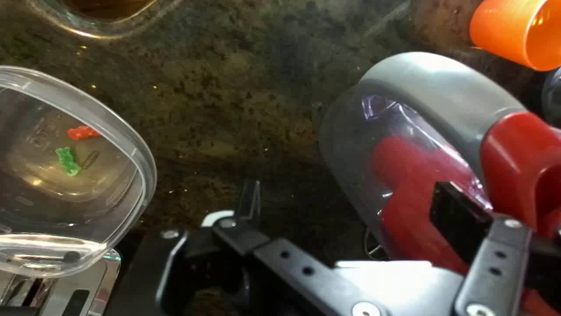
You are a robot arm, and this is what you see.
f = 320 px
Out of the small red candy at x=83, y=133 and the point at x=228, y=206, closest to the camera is the small red candy at x=83, y=133.
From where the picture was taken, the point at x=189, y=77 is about 31.9cm away.
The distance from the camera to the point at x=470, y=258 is 12.9cm.
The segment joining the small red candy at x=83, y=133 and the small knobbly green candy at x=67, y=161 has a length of 3.7cm.
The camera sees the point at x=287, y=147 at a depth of 38.1cm.
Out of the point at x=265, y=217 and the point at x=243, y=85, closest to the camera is the point at x=243, y=85.
